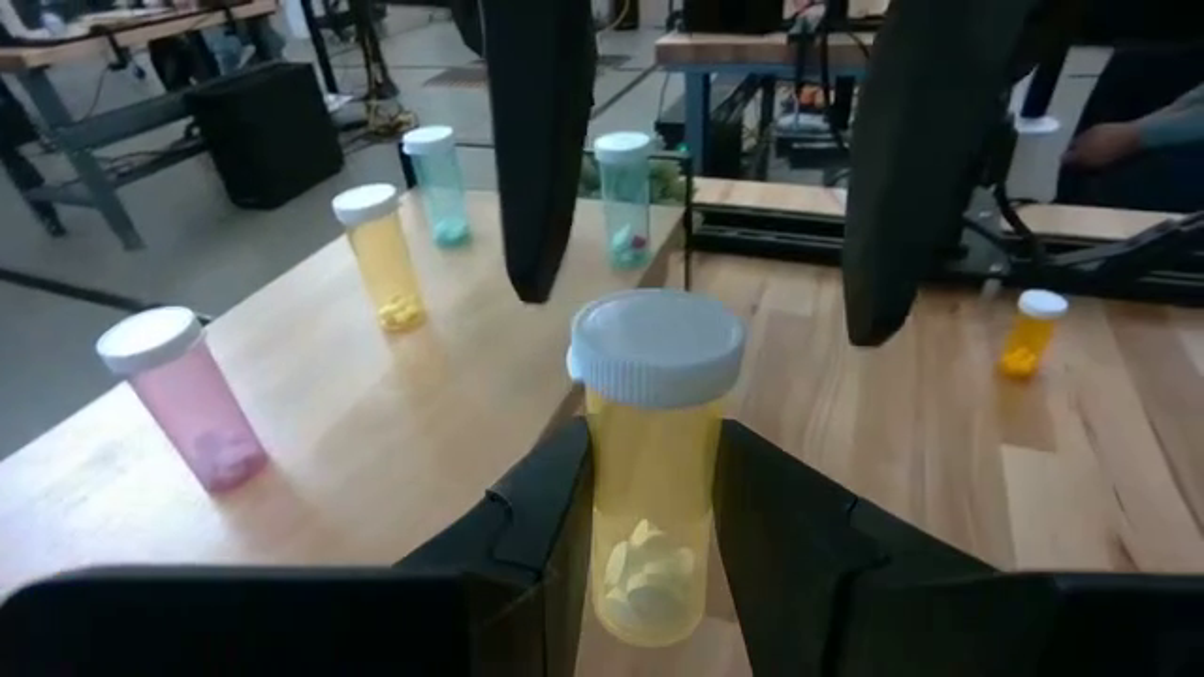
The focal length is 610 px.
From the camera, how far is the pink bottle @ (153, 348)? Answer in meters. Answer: Around 0.176 m.
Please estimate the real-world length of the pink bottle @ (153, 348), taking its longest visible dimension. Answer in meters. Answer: It comes to about 0.064 m.
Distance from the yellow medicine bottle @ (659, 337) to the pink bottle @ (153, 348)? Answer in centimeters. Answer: Around 16.4 cm, point to point.
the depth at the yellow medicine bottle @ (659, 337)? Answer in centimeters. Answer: About 9.0 cm.
